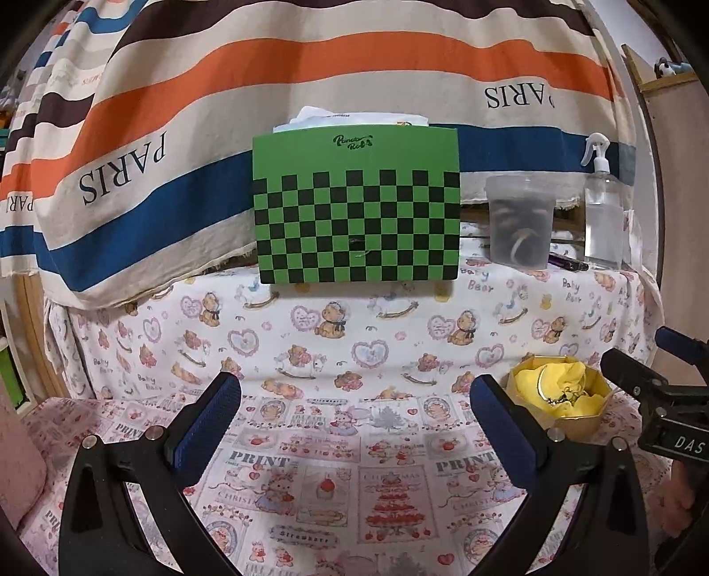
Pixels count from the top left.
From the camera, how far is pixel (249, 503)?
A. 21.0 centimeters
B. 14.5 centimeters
B

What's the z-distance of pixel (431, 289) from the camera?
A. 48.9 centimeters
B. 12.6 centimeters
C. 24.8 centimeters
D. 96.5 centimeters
C

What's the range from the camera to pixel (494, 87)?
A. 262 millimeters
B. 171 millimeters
A

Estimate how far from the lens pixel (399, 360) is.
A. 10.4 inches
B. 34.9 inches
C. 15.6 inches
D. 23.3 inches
A

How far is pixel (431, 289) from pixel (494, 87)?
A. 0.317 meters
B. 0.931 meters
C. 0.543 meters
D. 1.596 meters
A

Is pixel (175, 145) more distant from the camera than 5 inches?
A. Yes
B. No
A

